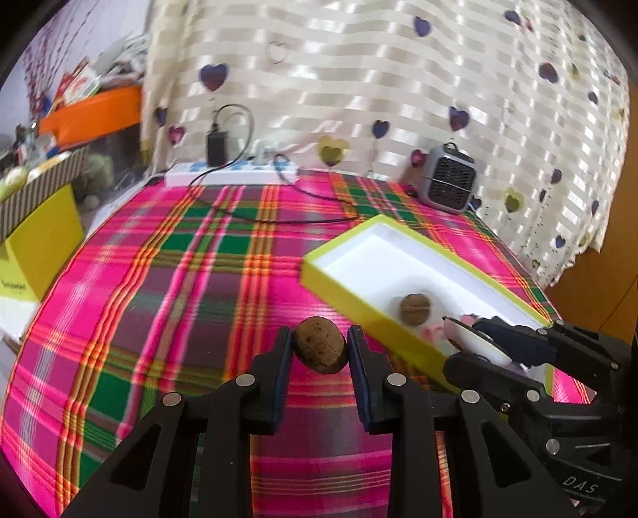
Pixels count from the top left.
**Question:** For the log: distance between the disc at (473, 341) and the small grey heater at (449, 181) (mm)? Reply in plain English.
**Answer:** Measured point to point, the disc at (473, 341) and the small grey heater at (449, 181) are 432 millimetres apart.

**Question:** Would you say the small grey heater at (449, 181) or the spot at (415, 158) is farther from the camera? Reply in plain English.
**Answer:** Of the small grey heater at (449, 181) and the spot at (415, 158), the more distant from the viewpoint is the spot at (415, 158).

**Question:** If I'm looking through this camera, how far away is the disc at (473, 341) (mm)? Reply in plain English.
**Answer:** The range from the camera to the disc at (473, 341) is 99 millimetres.

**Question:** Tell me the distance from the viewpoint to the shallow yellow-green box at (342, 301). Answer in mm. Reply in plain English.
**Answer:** The shallow yellow-green box at (342, 301) appears at a camera distance of 210 millimetres.

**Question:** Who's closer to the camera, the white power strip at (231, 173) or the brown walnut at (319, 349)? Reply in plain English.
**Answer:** In the depth comparison of the white power strip at (231, 173) and the brown walnut at (319, 349), the closer one is the brown walnut.

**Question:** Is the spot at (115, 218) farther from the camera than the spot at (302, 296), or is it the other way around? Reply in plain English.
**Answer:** Looking at the spot at (115, 218) and the spot at (302, 296), the one further back is the spot at (115, 218).

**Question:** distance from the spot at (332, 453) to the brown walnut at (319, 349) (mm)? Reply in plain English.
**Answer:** The estimated distance from the brown walnut at (319, 349) to the spot at (332, 453) is 89 millimetres.

